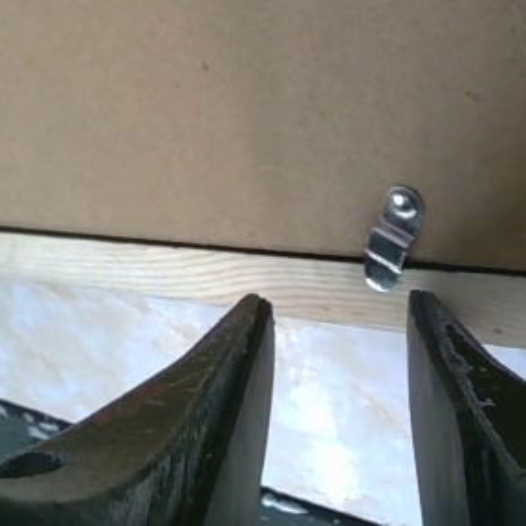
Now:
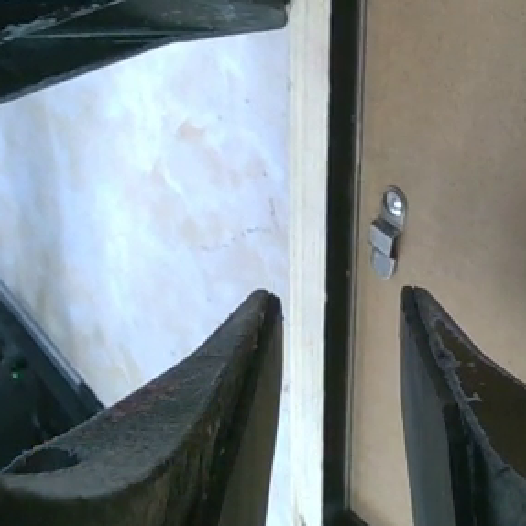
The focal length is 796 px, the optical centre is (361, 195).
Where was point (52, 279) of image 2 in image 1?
out of view
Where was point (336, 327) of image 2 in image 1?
out of view
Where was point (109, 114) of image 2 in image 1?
out of view
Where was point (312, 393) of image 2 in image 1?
out of view
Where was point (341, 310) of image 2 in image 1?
out of view
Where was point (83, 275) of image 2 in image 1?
out of view
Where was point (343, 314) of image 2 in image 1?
out of view
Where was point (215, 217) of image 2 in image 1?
out of view
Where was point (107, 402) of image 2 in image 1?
out of view
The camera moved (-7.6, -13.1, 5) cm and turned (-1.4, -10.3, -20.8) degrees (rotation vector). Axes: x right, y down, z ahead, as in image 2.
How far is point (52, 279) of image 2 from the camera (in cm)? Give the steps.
Match in image 1: out of view, so can't triangulate
Estimated depth ≈ 43.0 cm
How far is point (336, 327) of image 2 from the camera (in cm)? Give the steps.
Match in image 1: out of view, so can't triangulate
Estimated depth ≈ 19.8 cm
